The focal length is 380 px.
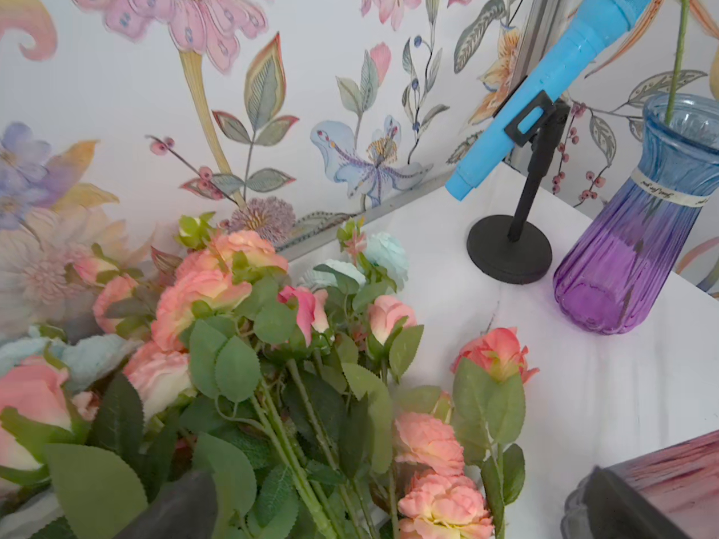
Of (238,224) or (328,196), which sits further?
(328,196)

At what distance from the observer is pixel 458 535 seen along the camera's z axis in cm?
24.2

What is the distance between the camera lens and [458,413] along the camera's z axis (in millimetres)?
326

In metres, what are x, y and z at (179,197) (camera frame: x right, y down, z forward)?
(-0.173, -0.066, 0.399)

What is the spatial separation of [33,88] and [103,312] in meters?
0.17

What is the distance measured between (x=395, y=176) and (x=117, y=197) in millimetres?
346

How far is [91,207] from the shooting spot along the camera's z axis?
0.36m

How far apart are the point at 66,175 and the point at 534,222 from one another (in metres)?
0.53

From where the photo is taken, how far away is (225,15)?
0.33 metres

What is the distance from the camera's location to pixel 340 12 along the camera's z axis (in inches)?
15.12

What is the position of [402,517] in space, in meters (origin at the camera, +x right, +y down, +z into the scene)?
(0.031, 0.163, 0.265)

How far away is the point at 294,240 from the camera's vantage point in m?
0.53

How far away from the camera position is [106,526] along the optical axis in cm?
21.2

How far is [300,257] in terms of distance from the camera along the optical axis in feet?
1.67

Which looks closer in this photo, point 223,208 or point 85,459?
point 85,459

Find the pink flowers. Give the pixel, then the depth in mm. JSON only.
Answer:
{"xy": [202, 297], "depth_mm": 292}

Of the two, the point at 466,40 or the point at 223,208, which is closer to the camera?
the point at 223,208

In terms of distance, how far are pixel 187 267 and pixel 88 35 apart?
176mm
